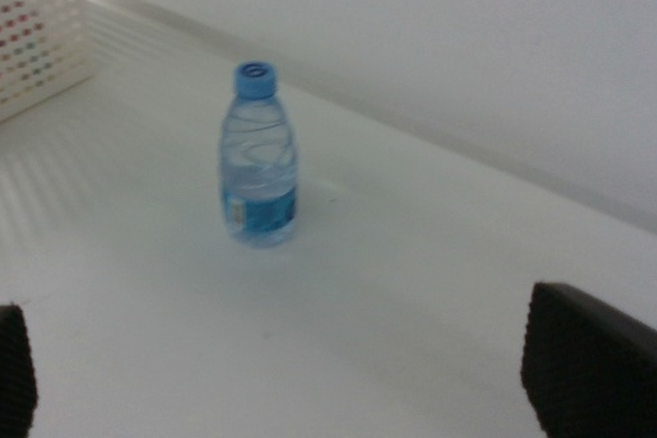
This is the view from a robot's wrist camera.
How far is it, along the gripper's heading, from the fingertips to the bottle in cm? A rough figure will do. 38 centimeters
